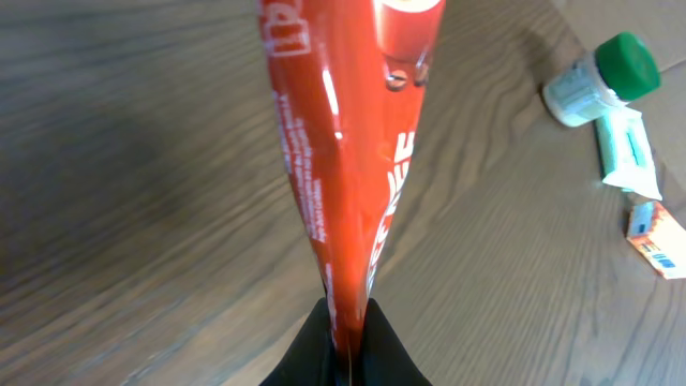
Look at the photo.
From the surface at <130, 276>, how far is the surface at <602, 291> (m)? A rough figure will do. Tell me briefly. 0.40 m or so.
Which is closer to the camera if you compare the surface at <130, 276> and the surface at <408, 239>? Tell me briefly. I'd say the surface at <130, 276>.
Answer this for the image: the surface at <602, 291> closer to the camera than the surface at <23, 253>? no
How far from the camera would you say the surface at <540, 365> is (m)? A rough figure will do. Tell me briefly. The depth is 0.26 m.
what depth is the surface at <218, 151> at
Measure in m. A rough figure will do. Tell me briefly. Depth: 0.21 m.
